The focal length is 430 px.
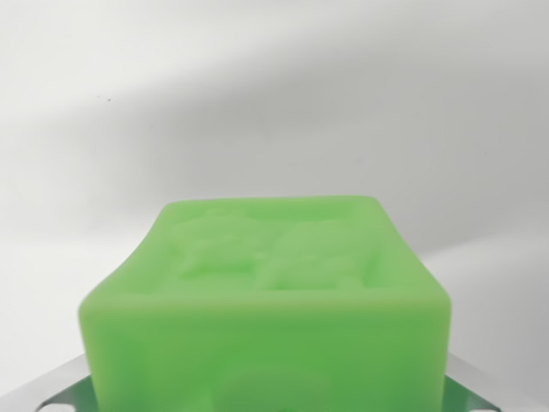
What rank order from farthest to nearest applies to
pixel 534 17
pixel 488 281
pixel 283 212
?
pixel 488 281
pixel 534 17
pixel 283 212

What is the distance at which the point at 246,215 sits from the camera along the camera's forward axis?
0.097m

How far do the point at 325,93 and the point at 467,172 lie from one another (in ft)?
0.193

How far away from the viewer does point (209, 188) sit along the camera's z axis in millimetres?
159

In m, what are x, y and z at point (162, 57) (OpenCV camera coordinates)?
(-0.040, -0.050, 0.146)

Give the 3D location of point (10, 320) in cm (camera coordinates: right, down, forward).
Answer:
(-11.0, 4.6, 17.7)

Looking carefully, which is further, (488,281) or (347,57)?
(488,281)

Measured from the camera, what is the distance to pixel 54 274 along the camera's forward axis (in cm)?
17.1

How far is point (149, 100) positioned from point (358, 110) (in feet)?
0.237

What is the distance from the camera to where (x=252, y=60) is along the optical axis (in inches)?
5.76

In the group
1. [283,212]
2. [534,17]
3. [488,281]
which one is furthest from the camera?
[488,281]

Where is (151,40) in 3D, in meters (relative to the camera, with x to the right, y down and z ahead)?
(-0.043, -0.055, 0.145)

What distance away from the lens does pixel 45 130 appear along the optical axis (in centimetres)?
15.4

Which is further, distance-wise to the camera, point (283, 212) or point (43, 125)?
point (43, 125)

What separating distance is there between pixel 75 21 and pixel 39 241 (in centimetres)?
8.1

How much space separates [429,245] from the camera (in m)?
0.165

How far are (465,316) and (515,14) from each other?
0.364ft

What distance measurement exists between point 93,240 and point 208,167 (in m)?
0.053

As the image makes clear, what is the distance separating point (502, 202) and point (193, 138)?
11.4 cm

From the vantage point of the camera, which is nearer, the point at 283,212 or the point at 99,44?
the point at 283,212

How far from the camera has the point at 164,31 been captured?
5.66 inches

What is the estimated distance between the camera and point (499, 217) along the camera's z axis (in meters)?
0.162

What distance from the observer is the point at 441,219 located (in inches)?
6.38
